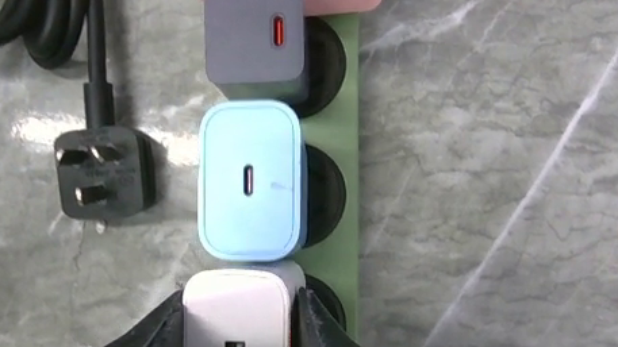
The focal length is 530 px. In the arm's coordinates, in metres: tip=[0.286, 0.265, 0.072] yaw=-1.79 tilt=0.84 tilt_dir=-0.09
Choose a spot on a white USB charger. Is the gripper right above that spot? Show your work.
White USB charger: pixel (240, 326)
Going straight down, the gripper lands at: (242, 305)
Gap right in the picture: about 0.003 m
Gap up in the picture: about -0.001 m
Picture right, in the arm's axes = (cos(yaw), sin(yaw)) = (cos(-1.79), sin(-1.79)) = (-0.217, -0.976)
Picture up, in the arm's axes = (-sin(yaw), cos(yaw)) = (0.976, -0.217)
Move = gap right * picture right + gap up * picture up = 0.003 * (-0.217, -0.976) + (-0.001) * (0.976, -0.217) = (-0.002, -0.003) m
Target = tip + move = (0.286, 0.265) + (-0.002, -0.003) = (0.284, 0.262) m
Distance to move = sqrt((-0.002)^2 + (-0.003)^2) = 0.004 m
Lined up (within 0.02 m)? 0.004 < 0.02, so yes
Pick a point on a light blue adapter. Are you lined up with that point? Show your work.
Light blue adapter: pixel (252, 182)
Going straight down, the gripper lands at: (242, 305)
Gap right in the picture: about 0.004 m
Gap up in the picture: about 0.035 m
Picture right, in the arm's axes = (cos(yaw), sin(yaw)) = (cos(-1.79), sin(-1.79)) = (-0.217, -0.976)
Picture up, in the arm's axes = (-sin(yaw), cos(yaw)) = (0.976, -0.217)
Move = gap right * picture right + gap up * picture up = 0.004 * (-0.217, -0.976) + 0.035 * (0.976, -0.217) = (0.033, -0.011) m
Target = tip + move = (0.286, 0.265) + (0.033, -0.011) = (0.319, 0.254) m
Distance to move = sqrt(0.033^2 + (-0.011)^2) = 0.035 m
Lined up (within 0.02 m)? 0.035 >= 0.02, so no
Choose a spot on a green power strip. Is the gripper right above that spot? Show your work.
Green power strip: pixel (345, 245)
Going straight down, the gripper lands at: (242, 305)
Gap right in the picture: about 0.028 m
Gap up in the picture: about 0.016 m
Picture right, in the arm's axes = (cos(yaw), sin(yaw)) = (cos(-1.79), sin(-1.79)) = (-0.217, -0.976)
Picture up, in the arm's axes = (-sin(yaw), cos(yaw)) = (0.976, -0.217)
Move = gap right * picture right + gap up * picture up = 0.028 * (-0.217, -0.976) + 0.016 * (0.976, -0.217) = (0.010, -0.031) m
Target = tip + move = (0.286, 0.265) + (0.010, -0.031) = (0.296, 0.234) m
Distance to move = sqrt(0.010^2 + (-0.031)^2) = 0.033 m
Lined up (within 0.02 m)? 0.033 >= 0.02, so no
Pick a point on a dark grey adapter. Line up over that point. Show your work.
Dark grey adapter: pixel (254, 43)
Going straight down, the gripper lands at: (242, 305)
Gap right in the picture: about 0.003 m
Gap up in the picture: about 0.073 m
Picture right, in the arm's axes = (cos(yaw), sin(yaw)) = (cos(-1.79), sin(-1.79)) = (-0.217, -0.976)
Picture up, in the arm's axes = (-sin(yaw), cos(yaw)) = (0.976, -0.217)
Move = gap right * picture right + gap up * picture up = 0.003 * (-0.217, -0.976) + 0.073 * (0.976, -0.217) = (0.071, -0.019) m
Target = tip + move = (0.286, 0.265) + (0.071, -0.019) = (0.357, 0.246) m
Distance to move = sqrt(0.071^2 + (-0.019)^2) = 0.073 m
Already lined up (within 0.02 m)? 0.073 >= 0.02, so no
